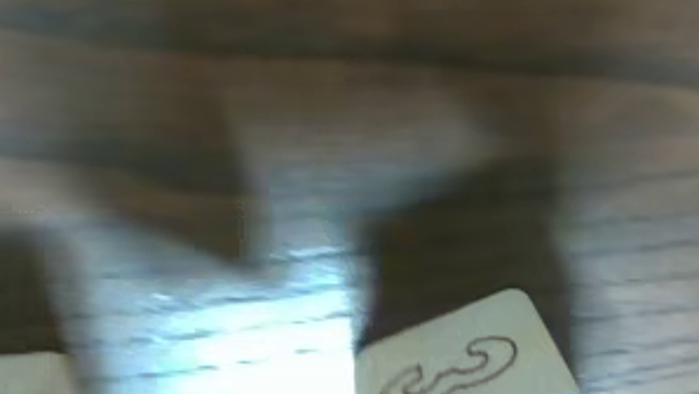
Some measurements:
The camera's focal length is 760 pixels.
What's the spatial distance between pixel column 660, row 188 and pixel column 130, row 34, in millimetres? Around 81 millimetres.
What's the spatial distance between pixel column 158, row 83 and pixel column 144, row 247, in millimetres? Around 24 millimetres.
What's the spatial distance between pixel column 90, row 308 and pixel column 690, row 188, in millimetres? Around 93 millimetres.
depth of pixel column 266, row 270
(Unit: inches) 4.6 inches.
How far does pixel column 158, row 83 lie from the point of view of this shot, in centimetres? About 10.8 centimetres from the camera.
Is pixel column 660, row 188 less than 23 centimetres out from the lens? Yes.
